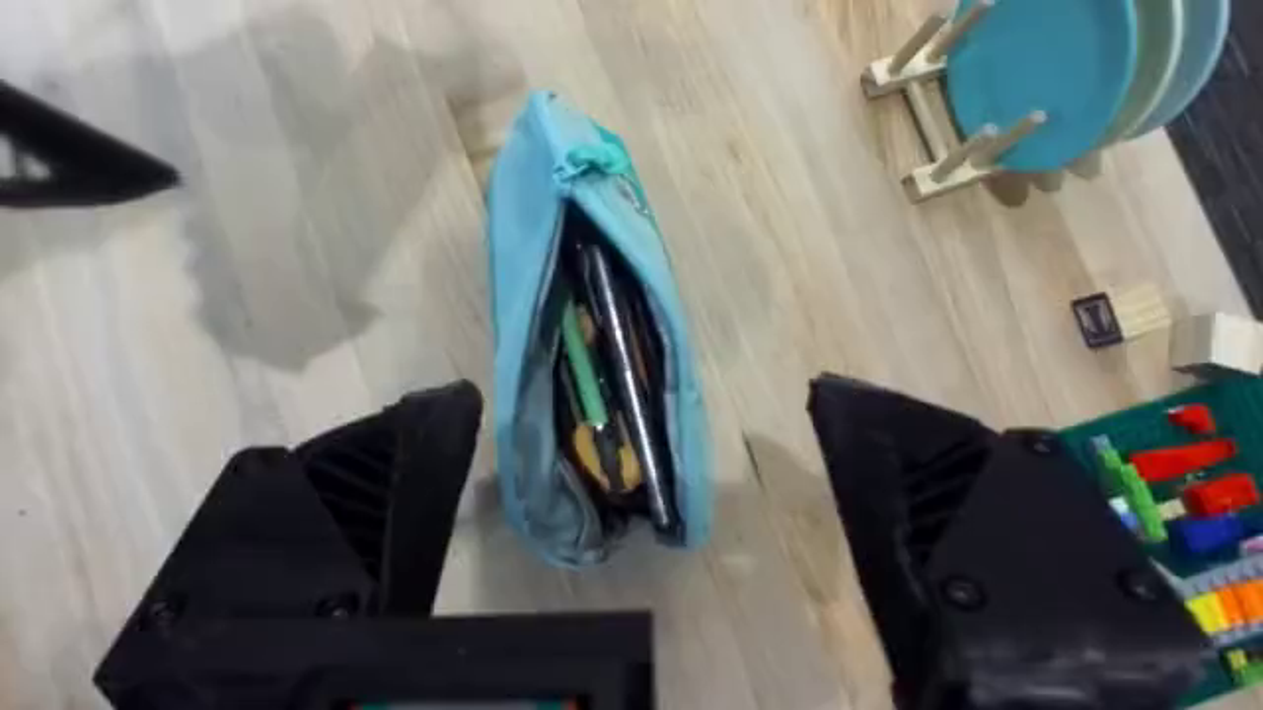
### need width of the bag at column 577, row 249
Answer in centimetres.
8.4 centimetres.

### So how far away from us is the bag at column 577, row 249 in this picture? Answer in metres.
0.348 metres.

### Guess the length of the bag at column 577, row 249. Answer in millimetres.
212 millimetres.

